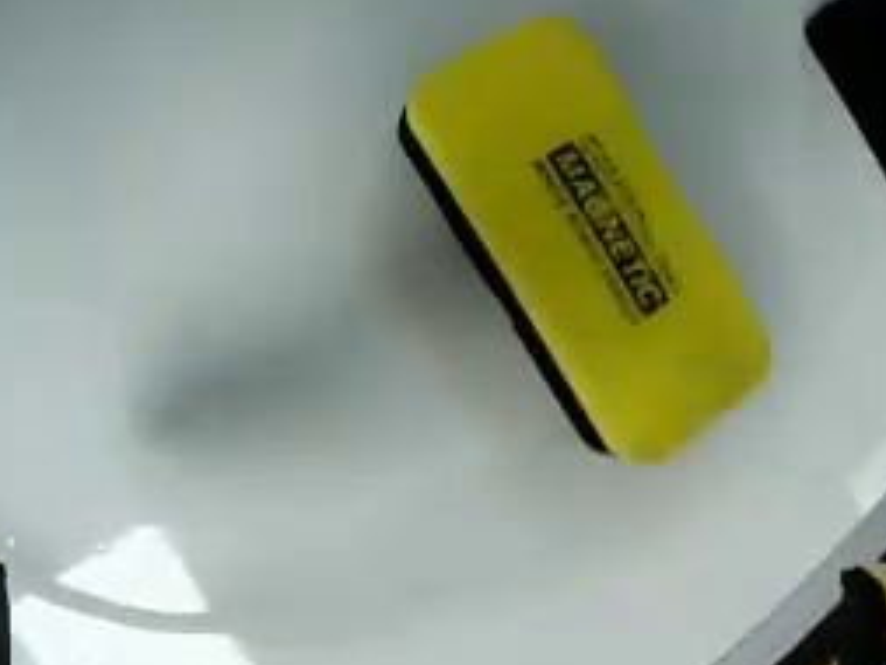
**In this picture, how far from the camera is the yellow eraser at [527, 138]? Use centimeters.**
About 17.3 centimeters.

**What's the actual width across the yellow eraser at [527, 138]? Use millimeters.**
Close to 52 millimeters.

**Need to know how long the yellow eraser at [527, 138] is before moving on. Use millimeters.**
Roughly 107 millimeters.

